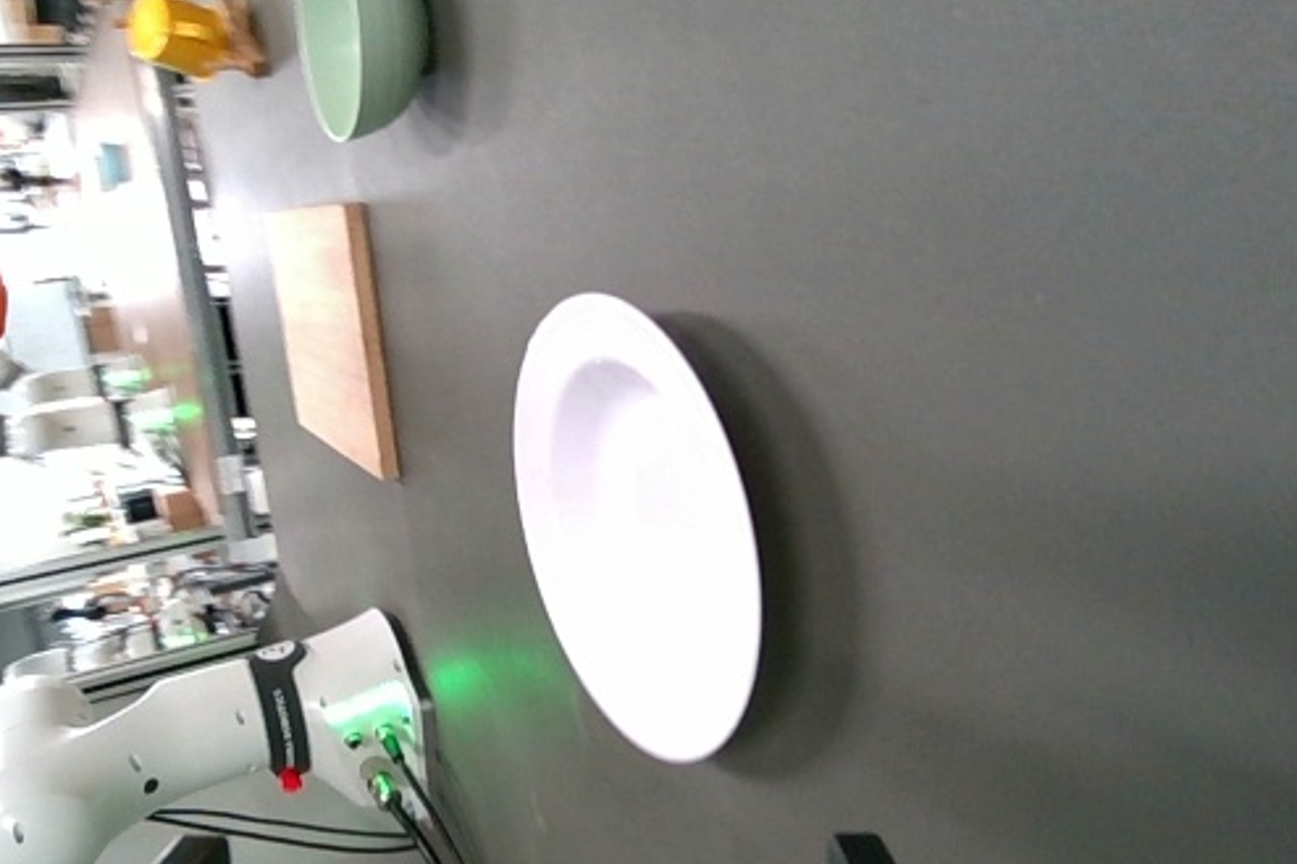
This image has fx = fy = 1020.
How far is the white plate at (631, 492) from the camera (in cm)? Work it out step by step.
Real span ≈ 21.3 cm
Edge pixels: (580, 298), (695, 759)
Apparent span = √((695 − 580)² + (759 − 298)²) = 475 px
Depth = focal length × real span ÷ apparent span = 1020 × 21.3 ÷ 475 = 45.7 cm
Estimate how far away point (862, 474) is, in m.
0.367
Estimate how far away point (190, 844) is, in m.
0.144
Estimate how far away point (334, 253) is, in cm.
88.1
